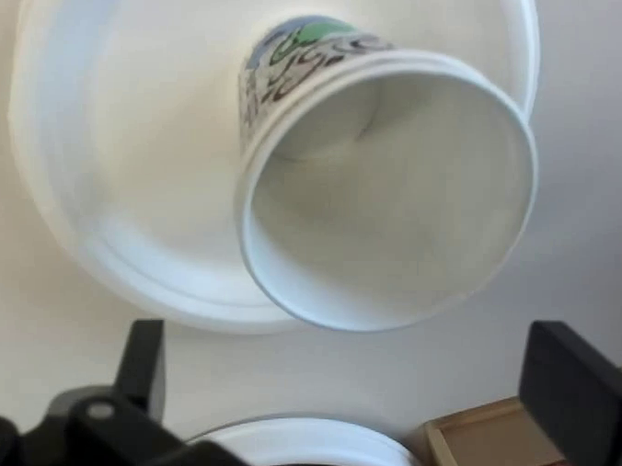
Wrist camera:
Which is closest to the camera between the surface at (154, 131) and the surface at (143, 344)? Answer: surface at (143, 344)
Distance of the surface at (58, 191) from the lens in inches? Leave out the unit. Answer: 11.0
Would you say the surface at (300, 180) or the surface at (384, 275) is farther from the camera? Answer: surface at (300, 180)
